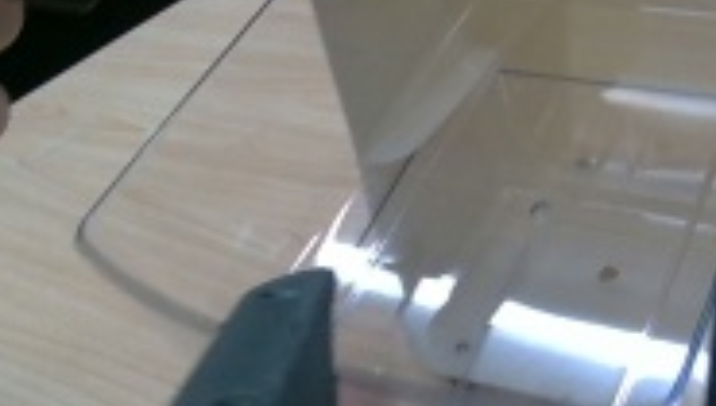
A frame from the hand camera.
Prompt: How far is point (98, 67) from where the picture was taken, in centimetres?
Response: It's 62.1 cm away.

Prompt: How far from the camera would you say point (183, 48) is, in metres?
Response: Looks like 0.622 m.

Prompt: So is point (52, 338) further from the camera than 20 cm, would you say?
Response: Yep.

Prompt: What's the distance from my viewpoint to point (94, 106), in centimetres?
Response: It's 57.2 cm away.

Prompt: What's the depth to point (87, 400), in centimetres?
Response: That's 34.8 cm.

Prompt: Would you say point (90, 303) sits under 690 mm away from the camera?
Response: Yep.

